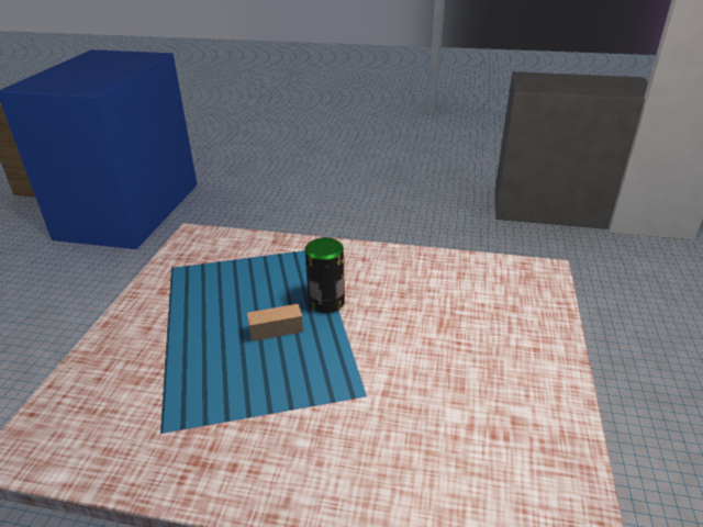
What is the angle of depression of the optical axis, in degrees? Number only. 34
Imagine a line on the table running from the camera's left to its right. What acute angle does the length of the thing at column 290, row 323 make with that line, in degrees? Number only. 15
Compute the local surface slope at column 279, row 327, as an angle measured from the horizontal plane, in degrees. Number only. 90
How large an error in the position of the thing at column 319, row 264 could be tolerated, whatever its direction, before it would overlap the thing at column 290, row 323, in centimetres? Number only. 3.2
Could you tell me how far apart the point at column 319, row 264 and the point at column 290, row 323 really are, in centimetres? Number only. 10.9
